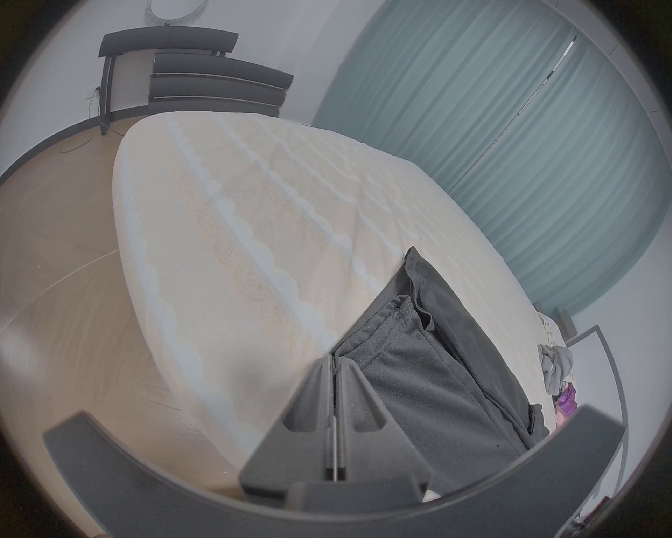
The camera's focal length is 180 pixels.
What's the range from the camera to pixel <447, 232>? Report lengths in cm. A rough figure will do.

42 cm

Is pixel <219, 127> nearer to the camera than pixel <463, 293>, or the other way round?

pixel <219, 127>

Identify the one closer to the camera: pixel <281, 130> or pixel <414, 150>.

pixel <281, 130>

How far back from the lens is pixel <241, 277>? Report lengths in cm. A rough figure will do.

11 cm

